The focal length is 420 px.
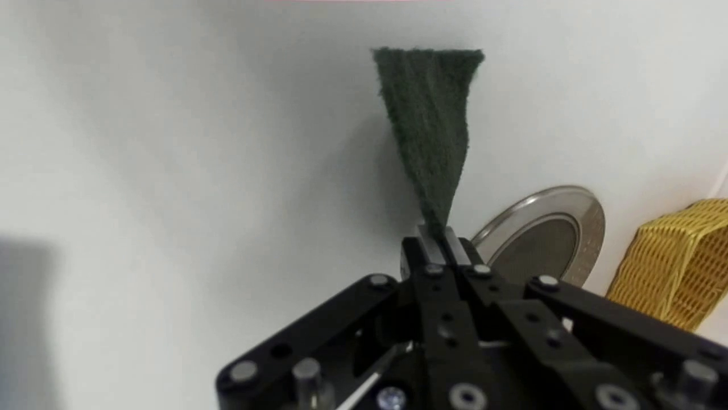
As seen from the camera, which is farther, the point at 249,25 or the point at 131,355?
the point at 131,355

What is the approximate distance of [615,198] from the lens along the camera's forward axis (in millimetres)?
404

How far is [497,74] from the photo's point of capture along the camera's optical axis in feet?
0.864

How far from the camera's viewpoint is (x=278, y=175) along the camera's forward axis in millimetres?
228

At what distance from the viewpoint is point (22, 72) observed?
16.0cm

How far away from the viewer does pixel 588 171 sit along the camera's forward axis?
0.361m

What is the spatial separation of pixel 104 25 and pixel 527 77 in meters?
0.239

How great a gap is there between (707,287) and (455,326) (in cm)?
60.4

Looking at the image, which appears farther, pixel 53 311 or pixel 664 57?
pixel 664 57

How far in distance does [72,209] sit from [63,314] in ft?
0.205

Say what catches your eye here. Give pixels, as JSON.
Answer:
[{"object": "towel", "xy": [430, 113]}]

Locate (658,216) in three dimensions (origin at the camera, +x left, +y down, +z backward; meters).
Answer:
(-0.327, 0.011, -0.464)

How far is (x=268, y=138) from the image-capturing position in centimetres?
21.5

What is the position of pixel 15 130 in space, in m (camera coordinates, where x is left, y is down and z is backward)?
(0.141, -0.031, -0.168)

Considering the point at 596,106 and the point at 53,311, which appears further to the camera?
the point at 596,106

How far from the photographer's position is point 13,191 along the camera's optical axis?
0.584ft

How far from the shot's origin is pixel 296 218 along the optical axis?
24.8 centimetres

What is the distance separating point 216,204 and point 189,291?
0.194 feet
